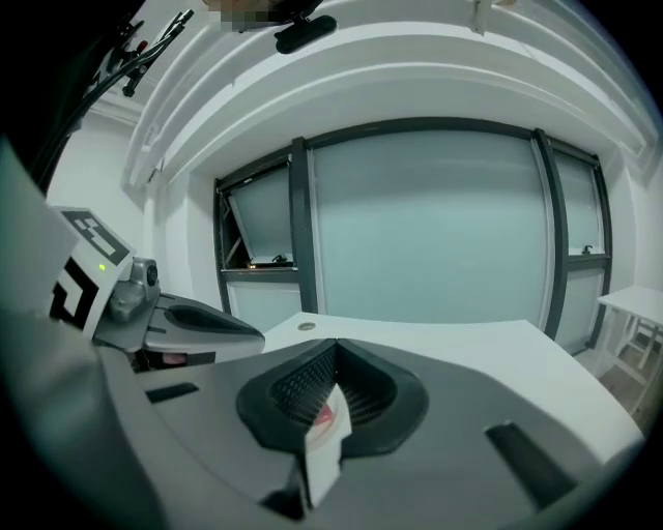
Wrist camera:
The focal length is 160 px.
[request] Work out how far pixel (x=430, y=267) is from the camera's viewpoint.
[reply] Approximately 71.2 cm.
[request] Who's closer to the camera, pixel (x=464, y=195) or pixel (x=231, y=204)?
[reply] It's pixel (x=464, y=195).
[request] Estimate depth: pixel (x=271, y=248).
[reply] About 110.3 cm from the camera.
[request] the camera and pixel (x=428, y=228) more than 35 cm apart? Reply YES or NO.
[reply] YES
